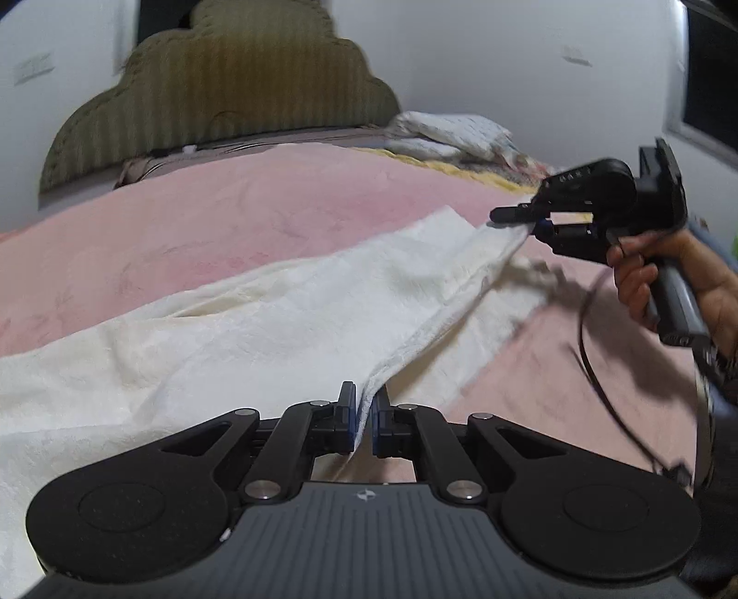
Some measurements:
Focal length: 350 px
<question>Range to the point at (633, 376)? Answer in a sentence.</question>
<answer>The point at (633, 376) appears at a camera distance of 8 in.</answer>
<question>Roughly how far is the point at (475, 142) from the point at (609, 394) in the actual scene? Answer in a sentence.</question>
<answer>The 3D distance between the point at (475, 142) and the point at (609, 394) comes to 36 in.</answer>
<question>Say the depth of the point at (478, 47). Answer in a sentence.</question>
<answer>The picture puts the point at (478, 47) at a depth of 57 in.</answer>
